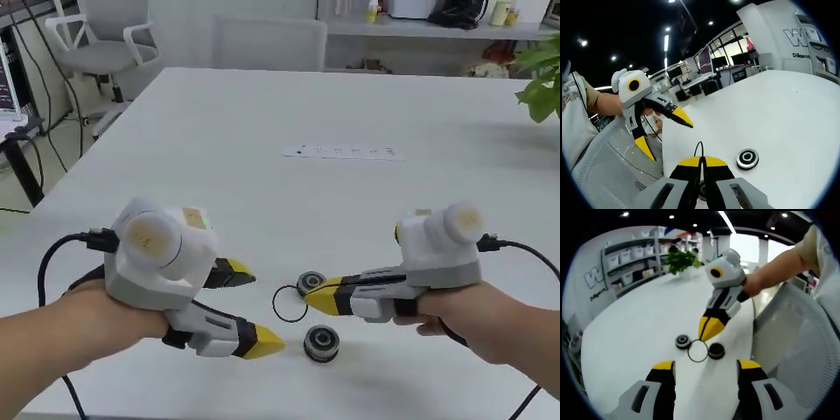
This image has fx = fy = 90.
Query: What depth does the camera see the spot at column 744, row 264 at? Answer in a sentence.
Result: The spot at column 744, row 264 sits 405.9 centimetres from the camera.
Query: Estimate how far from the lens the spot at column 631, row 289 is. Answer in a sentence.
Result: The range from the camera to the spot at column 631, row 289 is 185.3 centimetres.
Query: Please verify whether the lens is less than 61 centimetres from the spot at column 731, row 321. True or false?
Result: True.
